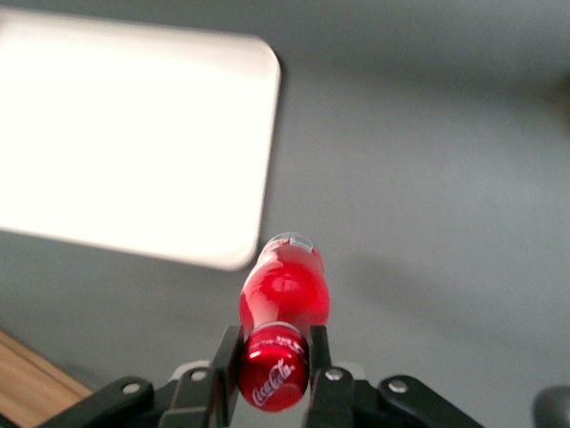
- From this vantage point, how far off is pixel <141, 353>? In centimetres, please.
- 48.4 centimetres
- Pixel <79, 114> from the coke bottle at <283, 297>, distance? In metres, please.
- 0.418 metres
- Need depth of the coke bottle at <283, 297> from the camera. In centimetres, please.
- 18.0 centimetres
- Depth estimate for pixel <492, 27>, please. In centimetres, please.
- 40.3 centimetres
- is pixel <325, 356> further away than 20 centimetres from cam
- no
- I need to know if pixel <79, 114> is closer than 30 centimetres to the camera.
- no
